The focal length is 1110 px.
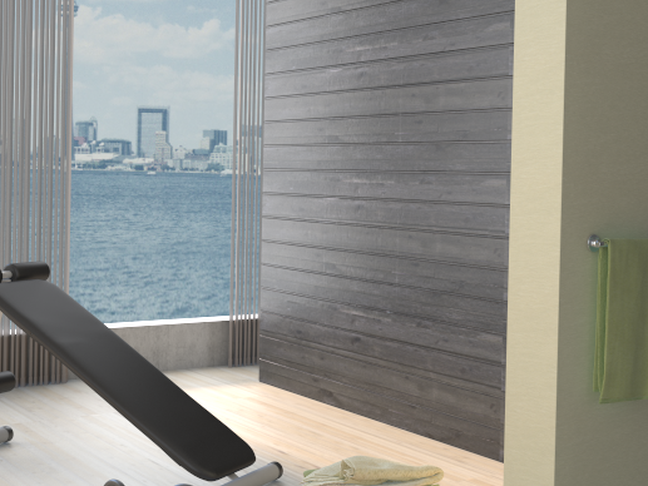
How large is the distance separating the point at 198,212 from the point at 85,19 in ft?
22.3

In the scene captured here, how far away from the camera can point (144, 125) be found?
115 feet

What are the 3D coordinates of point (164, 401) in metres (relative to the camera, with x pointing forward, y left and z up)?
(4.06, 0.56, -0.56)

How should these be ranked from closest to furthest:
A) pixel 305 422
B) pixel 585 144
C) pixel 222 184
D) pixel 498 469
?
pixel 585 144 < pixel 498 469 < pixel 305 422 < pixel 222 184

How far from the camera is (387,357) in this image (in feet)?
16.4

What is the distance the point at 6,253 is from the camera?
5.78 metres

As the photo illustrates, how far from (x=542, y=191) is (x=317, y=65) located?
2811 millimetres

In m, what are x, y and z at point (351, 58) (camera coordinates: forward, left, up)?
(5.23, -0.13, 0.87)

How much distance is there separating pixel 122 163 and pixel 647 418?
32.9m

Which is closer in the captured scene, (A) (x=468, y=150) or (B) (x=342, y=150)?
(A) (x=468, y=150)

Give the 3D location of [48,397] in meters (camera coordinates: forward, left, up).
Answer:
(5.61, 1.33, -0.75)

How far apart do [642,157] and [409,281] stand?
2.03 metres

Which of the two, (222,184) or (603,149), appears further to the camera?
(222,184)

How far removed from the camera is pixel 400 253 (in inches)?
193

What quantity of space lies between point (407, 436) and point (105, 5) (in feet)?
104

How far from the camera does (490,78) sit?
4374mm

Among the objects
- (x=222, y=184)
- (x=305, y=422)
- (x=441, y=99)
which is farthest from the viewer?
(x=222, y=184)

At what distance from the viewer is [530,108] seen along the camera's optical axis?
9.44ft

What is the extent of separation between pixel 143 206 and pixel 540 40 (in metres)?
32.8

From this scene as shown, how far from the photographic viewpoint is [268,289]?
19.5 ft

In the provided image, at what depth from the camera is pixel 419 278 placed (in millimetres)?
4800

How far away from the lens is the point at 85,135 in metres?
34.9

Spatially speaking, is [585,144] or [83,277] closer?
[585,144]
